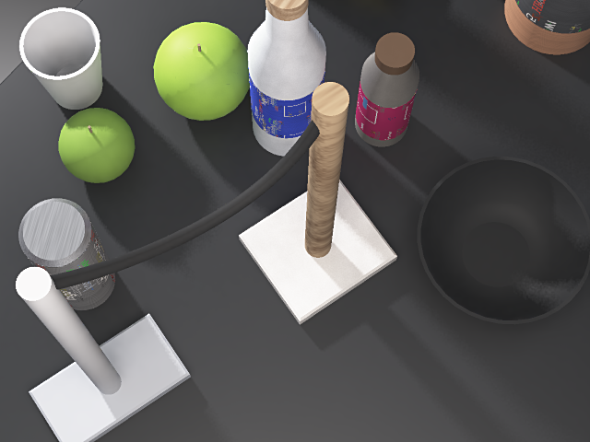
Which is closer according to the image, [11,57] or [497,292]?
[497,292]

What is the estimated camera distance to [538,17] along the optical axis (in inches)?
38.91

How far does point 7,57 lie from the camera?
72.82 inches

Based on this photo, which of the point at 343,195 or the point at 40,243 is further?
the point at 343,195

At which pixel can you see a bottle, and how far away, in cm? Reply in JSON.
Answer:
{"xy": [284, 74], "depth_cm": 86.1}

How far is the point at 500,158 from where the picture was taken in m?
0.952

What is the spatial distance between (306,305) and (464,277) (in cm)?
13.5

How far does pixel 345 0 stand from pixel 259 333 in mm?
320

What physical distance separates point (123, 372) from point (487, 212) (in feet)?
1.090

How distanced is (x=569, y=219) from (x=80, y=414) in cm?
42.7

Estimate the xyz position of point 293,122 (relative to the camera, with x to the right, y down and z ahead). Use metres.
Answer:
(-0.001, -0.079, 0.936)

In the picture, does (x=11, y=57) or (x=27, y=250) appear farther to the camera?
(x=11, y=57)

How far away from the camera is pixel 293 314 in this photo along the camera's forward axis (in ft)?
3.116

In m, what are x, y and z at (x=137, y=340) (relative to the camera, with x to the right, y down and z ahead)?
(-0.127, 0.096, 0.934)

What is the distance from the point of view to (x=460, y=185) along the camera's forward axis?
3.163 ft

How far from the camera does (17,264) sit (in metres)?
0.969

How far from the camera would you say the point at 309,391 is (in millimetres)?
937

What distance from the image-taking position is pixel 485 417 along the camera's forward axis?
3.054 ft
